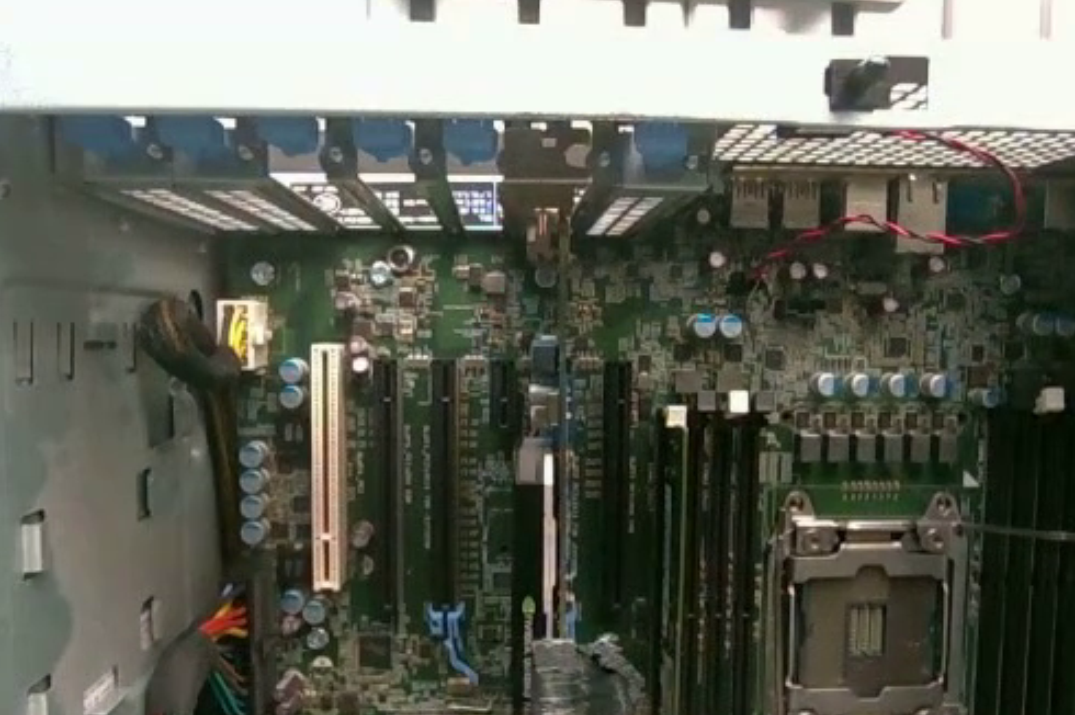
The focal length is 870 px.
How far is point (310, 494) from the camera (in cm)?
31.0
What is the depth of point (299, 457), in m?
0.308
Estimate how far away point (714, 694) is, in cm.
31.7
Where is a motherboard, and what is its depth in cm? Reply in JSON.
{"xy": [683, 448], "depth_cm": 28.1}
